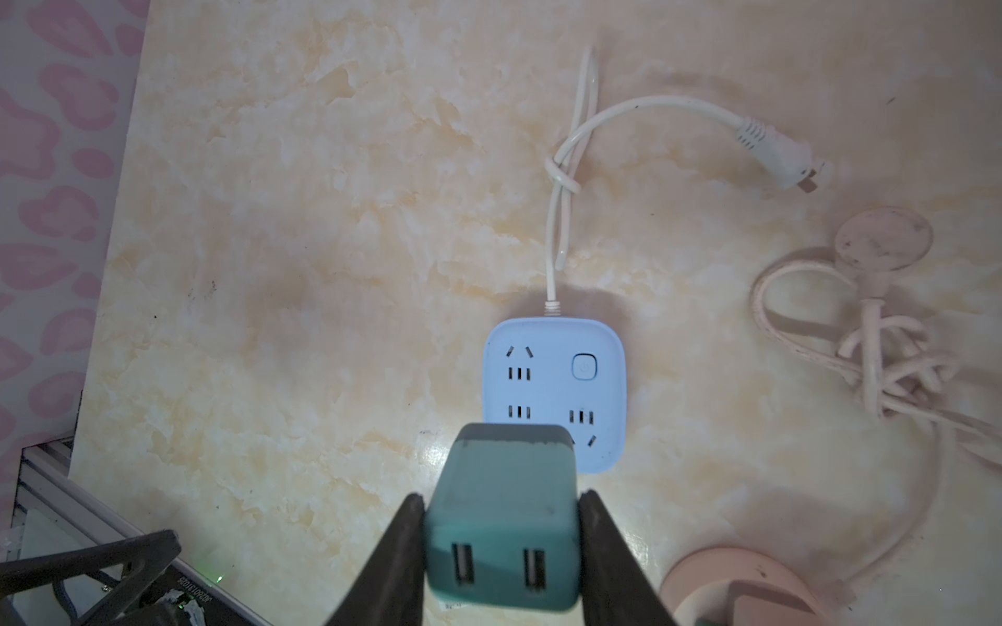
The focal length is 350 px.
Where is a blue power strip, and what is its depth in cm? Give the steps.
Position in the image: (553, 379)
Edges: (482, 394), (627, 394)
Apparent size = 627 − 482 = 145 px
True size ≈ 9.7 cm
Distance from the camera = focal length × true size / apparent size = 350 × 9.7 / 145 = 23.4 cm
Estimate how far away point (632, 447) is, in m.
0.254
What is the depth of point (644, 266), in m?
0.250
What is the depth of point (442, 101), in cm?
28.9
